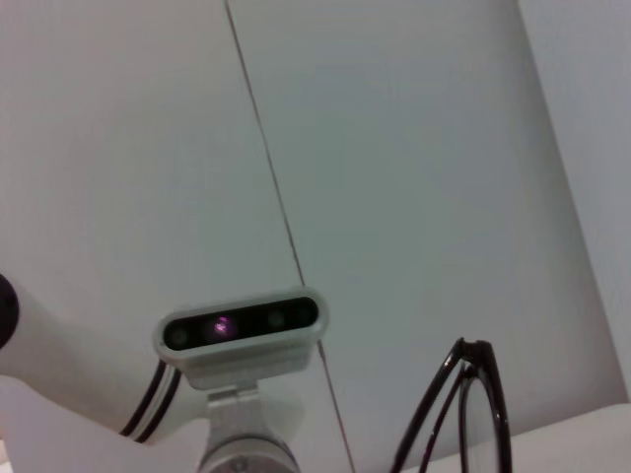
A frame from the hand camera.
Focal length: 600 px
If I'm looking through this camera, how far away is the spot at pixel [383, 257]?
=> 76.1 centimeters
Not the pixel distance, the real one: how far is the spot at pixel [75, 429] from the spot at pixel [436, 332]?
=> 46.2 centimeters
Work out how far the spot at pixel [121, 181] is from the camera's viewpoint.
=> 70.2 centimeters
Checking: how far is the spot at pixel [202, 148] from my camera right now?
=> 71.2 centimeters
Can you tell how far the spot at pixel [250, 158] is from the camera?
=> 72.2 centimeters
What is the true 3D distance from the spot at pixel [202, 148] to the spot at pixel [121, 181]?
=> 10.1 centimeters
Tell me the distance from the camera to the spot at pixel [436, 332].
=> 78.1 centimeters
